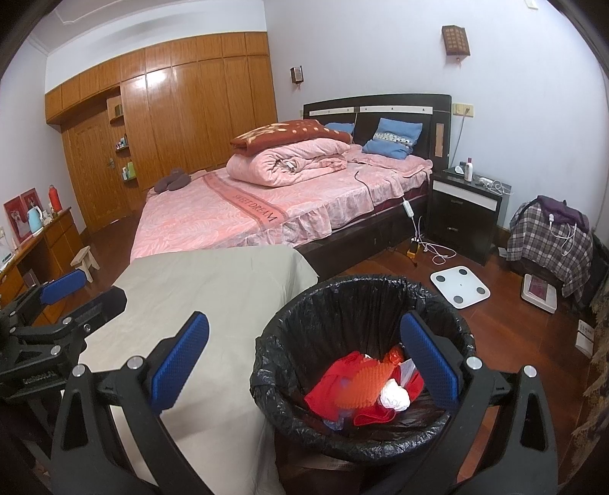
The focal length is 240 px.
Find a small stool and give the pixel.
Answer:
[85,261]

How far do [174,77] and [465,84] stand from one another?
3.345m

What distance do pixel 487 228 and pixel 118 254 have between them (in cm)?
317.3

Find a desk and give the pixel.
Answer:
[44,243]

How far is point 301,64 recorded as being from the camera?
232.2 centimetres

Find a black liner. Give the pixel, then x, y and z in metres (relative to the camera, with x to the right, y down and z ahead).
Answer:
(304, 305), at (0.000, 0.103, 0.408)

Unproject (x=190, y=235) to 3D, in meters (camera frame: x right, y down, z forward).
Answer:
(-0.481, -0.052, 0.907)

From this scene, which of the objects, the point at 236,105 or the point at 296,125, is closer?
the point at 296,125

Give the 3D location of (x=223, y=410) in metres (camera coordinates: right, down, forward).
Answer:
(-0.116, 0.232, 0.259)

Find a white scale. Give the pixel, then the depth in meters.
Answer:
[459, 286], 1.031 meters

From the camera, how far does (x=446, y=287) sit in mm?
1047

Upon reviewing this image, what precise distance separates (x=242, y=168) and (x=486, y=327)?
5.265 ft

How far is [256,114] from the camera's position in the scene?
10.193ft

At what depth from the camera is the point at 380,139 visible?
1.627m

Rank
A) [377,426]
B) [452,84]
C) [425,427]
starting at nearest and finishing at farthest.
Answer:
1. [425,427]
2. [377,426]
3. [452,84]

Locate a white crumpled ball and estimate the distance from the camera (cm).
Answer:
(393,396), 28.6 cm

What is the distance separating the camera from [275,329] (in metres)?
0.356

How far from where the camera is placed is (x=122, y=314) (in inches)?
17.12

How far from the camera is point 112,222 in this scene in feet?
9.368

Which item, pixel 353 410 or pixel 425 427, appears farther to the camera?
pixel 353 410

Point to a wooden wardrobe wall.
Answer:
(170, 122)

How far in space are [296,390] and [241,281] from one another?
0.284 metres

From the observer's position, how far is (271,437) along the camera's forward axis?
26.2 cm
